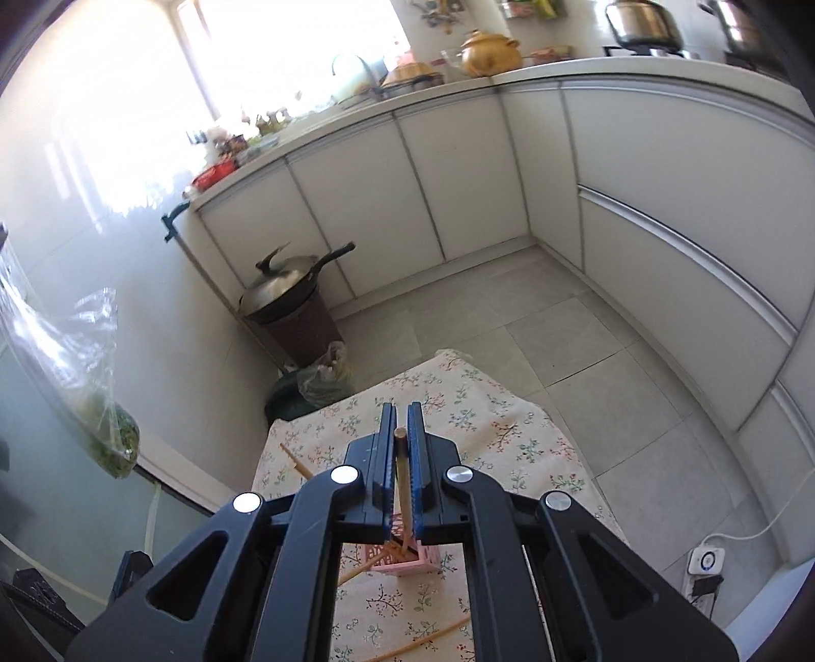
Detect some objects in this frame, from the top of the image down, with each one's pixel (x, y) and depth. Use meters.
1. red plastic container: [214, 174]; 0.940 m
2. black wok with lid: [280, 289]; 0.907 m
3. clear plastic bag: [328, 381]; 0.935 m
4. pink plastic basket: [428, 560]; 0.307 m

